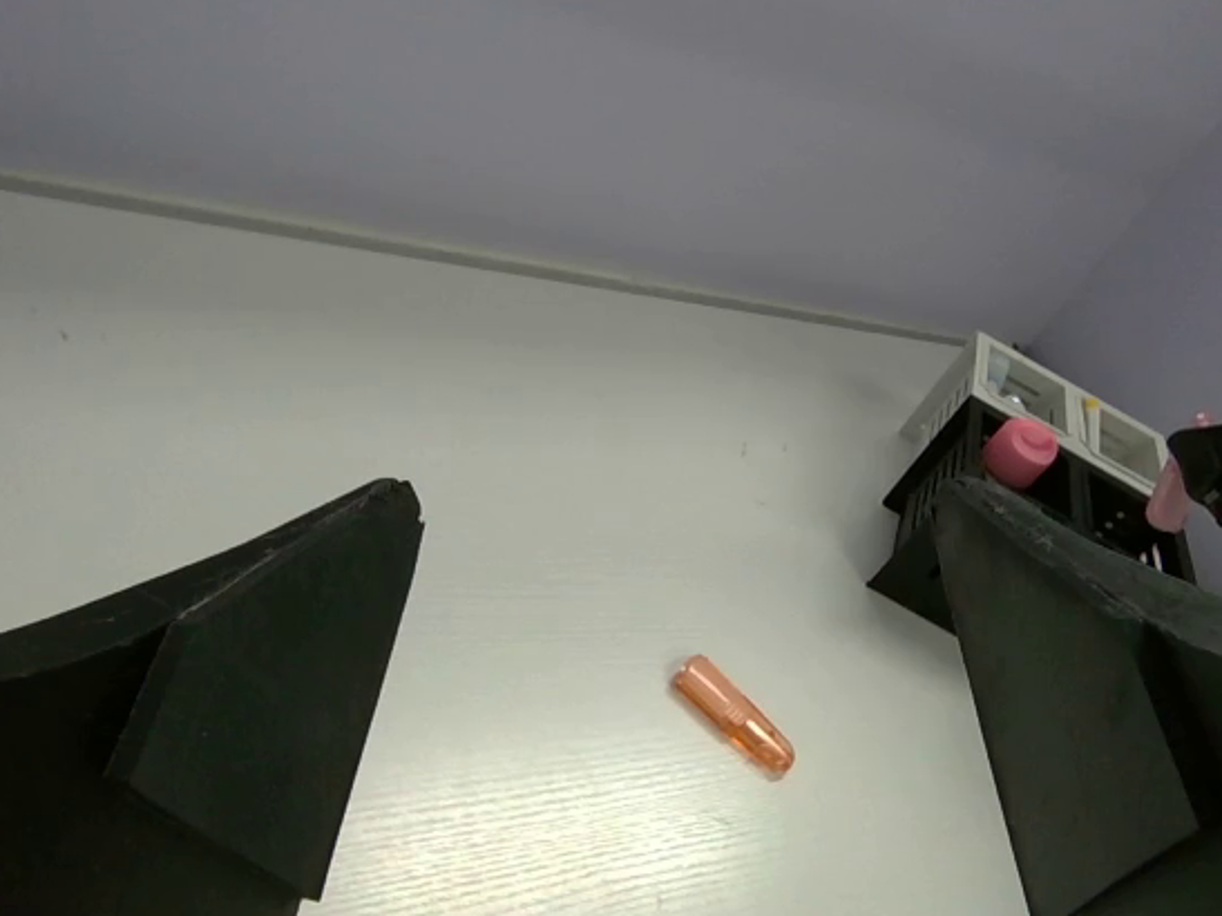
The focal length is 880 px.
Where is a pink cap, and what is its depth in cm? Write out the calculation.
Position in the image: (1022, 447)
Endpoints: (999, 430), (1041, 473)
Size in pixels = sqrt((1041 - 999)^2 + (473 - 430)^2) = 60 px
Actual size: about 4.0 cm
Depth = focal length * actual size / size in pixels = 880 * 4.0 / 60 = 58.7 cm
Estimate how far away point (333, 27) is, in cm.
61.1
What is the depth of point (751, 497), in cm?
67.1
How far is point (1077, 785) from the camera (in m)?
0.10
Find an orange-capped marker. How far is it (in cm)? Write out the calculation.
Position in the image: (698, 678)
Endpoints: (684, 665), (788, 769)
Size in pixels = sqrt((788 - 684)^2 + (769 - 665)^2) = 147 px
Actual size: about 8.4 cm
Depth = focal length * actual size / size in pixels = 880 * 8.4 / 147 = 50.3 cm
